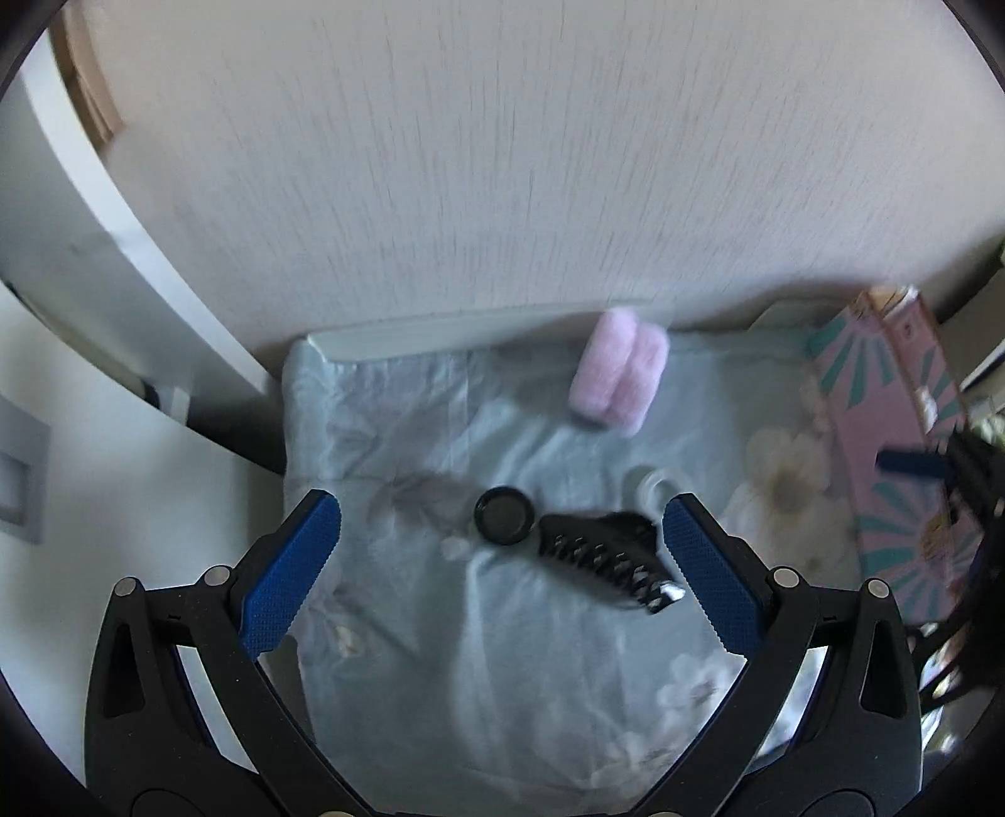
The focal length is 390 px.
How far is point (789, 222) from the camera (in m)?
0.180
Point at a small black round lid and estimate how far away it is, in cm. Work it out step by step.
Position in the image: (503, 516)
Endpoints: (473, 516), (534, 516)
Apparent size = 534 - 473 = 61 px
Actual size ≈ 3.8 cm
Depth = focal length * actual size / apparent size = 390 * 3.8 / 61 = 24.3 cm
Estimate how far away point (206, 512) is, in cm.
19.9
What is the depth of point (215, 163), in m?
0.107
